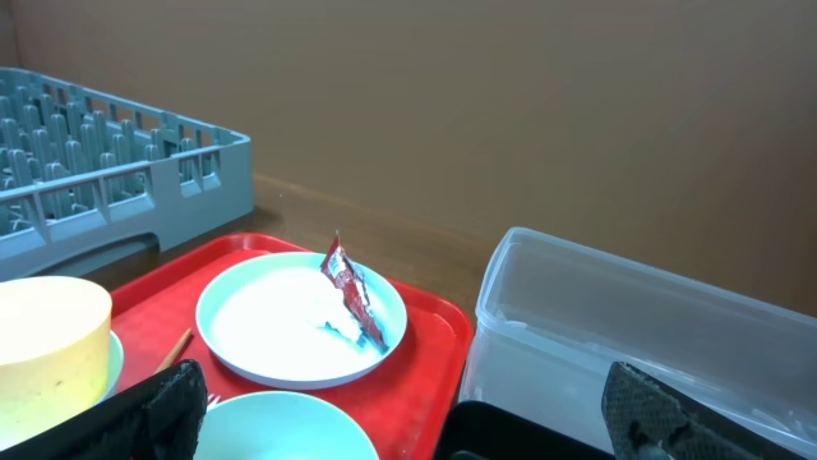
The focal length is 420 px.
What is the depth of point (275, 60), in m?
0.63
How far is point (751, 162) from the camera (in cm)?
49.0
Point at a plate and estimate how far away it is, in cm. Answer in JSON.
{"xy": [300, 320], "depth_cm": 38.4}
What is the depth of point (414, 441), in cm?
29.5
